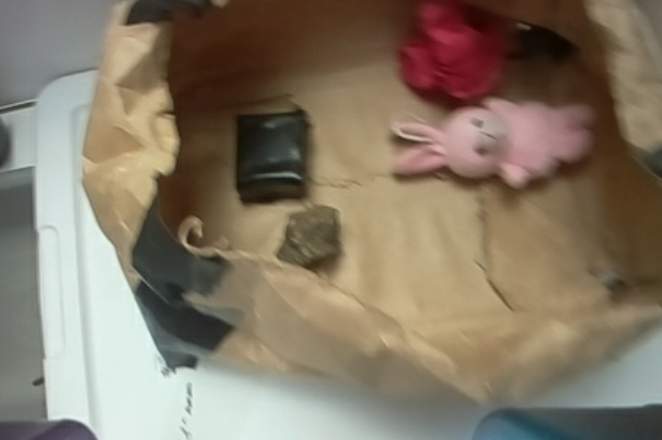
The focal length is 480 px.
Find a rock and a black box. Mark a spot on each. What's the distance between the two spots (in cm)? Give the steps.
Rock: pixel (309, 235), depth ≈ 25.6 cm
Black box: pixel (273, 154), depth ≈ 27.1 cm
Gap in the image plane ≈ 5.1 cm
Depth gap = 27.1 - 25.6 = 1.5 cm
Total distance = √(gap in the image plane² + depth gap²) = √(5.1² + 1.5²) = 5.3 cm
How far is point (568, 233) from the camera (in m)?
0.273
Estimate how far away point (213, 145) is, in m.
0.302
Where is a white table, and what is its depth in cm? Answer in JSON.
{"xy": [312, 429], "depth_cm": 26.8}
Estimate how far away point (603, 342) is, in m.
0.156
